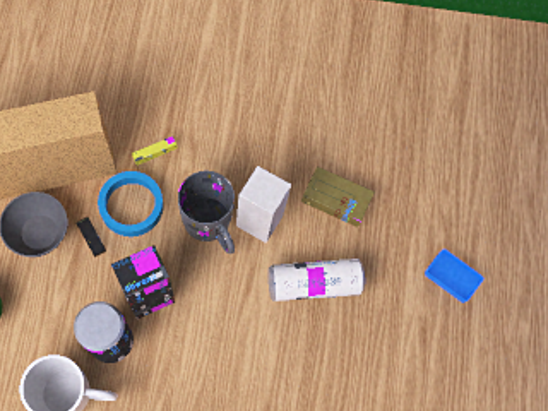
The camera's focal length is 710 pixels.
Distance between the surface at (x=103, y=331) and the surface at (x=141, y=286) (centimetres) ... 7.7 centimeters
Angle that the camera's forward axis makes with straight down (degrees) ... 21°
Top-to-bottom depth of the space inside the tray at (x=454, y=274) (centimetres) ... 0.8 centimeters
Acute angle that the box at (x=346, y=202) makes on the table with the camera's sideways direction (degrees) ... 24°
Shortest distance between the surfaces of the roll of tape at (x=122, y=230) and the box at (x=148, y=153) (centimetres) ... 2.0 centimeters
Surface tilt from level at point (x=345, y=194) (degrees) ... 0°
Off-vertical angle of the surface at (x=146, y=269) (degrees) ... 90°
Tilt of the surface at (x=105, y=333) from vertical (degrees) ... 89°
